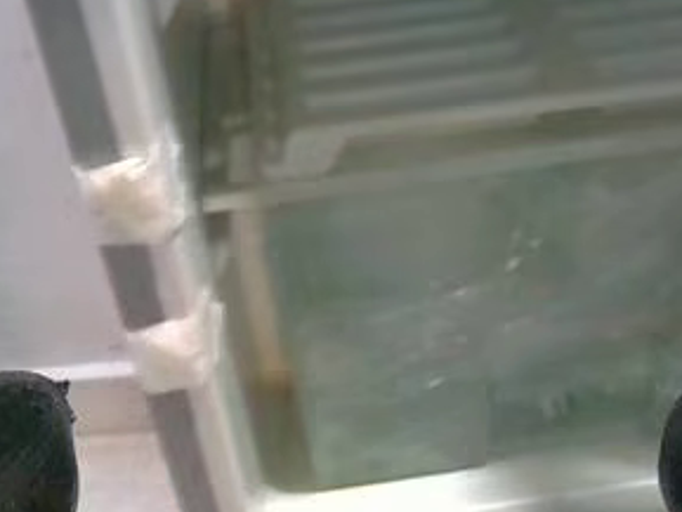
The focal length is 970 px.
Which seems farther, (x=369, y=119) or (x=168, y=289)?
(x=369, y=119)

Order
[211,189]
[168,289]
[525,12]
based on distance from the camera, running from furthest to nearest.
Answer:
1. [525,12]
2. [211,189]
3. [168,289]

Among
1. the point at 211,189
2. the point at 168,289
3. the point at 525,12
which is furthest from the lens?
the point at 525,12

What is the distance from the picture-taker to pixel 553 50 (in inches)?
20.61

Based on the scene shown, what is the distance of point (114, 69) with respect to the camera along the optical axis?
35.3 cm

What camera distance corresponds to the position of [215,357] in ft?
1.495

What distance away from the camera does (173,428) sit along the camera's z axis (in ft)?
1.455

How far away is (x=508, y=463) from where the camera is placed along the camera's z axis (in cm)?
61.0

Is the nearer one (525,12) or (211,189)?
(211,189)

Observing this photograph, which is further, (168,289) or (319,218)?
(319,218)

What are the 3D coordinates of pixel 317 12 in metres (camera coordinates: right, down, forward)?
(-0.015, -0.146, 0.602)

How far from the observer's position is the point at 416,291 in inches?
20.90

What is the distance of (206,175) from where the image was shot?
491mm

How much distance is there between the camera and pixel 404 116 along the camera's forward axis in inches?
18.90

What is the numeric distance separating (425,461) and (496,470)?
4.6 cm

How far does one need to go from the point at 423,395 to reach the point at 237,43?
9.51 inches

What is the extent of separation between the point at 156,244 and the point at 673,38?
0.992ft

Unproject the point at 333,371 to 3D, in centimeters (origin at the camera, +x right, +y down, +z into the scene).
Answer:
(-0.5, 6.8, 55.5)

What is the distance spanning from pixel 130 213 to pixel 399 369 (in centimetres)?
23.4

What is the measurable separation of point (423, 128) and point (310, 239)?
0.265ft

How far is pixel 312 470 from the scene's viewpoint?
0.600m

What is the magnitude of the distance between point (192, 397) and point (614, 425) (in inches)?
11.91

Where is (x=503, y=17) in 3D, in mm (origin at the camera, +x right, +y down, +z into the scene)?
(92, -134, 564)
